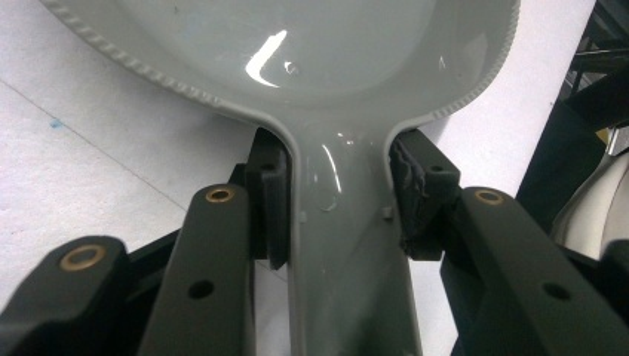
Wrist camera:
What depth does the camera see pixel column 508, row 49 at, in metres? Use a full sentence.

Along the camera's viewing axis, pixel column 508, row 49 is 0.113m out.

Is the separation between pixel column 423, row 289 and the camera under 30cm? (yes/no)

Yes

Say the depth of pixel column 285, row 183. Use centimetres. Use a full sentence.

The distance from the camera to pixel column 285, row 183 is 8.0cm.

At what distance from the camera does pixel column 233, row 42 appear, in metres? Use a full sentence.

The camera is separated from pixel column 233, row 42 by 0.105m.

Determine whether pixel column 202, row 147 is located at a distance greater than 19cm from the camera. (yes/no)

No

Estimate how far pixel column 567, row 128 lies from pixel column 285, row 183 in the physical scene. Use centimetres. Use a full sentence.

The straight-line distance between pixel column 285, row 183 and pixel column 567, row 128 is 34.5cm.

